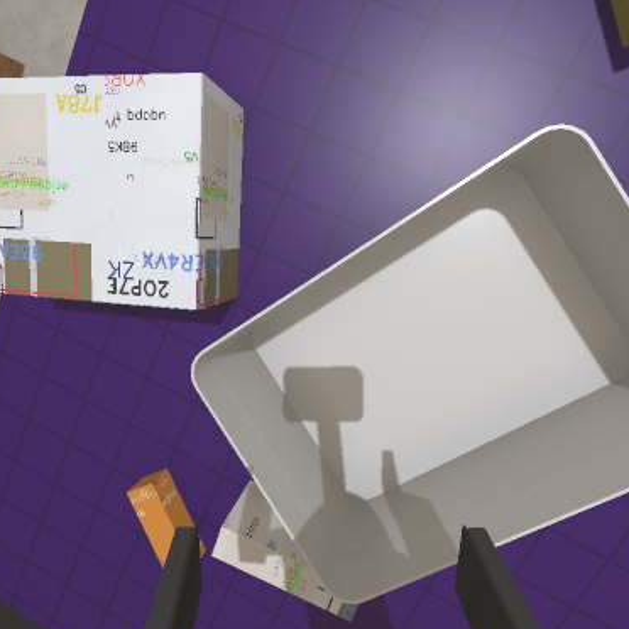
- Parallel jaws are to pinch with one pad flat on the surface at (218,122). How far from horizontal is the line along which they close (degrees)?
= 0
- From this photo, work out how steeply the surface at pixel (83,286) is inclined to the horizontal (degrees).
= 0
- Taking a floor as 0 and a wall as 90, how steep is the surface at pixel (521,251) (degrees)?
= 0
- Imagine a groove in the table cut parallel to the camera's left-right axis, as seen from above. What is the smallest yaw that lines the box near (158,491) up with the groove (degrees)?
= 65
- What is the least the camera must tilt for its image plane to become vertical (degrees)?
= 78
